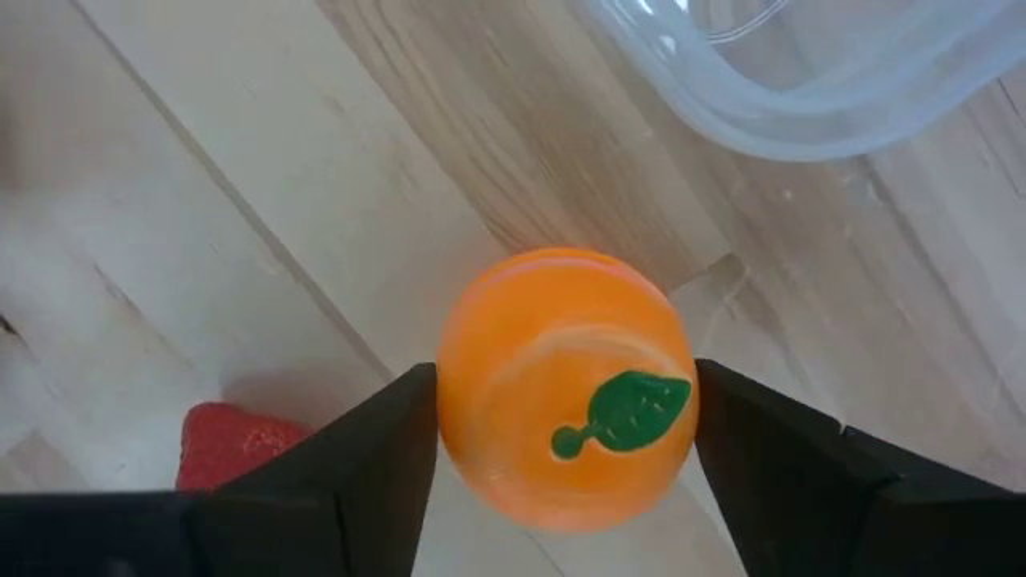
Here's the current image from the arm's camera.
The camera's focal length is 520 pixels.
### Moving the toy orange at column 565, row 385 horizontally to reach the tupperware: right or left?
right

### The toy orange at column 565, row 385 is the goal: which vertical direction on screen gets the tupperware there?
down

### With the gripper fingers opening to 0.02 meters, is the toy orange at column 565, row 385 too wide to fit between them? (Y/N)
Y

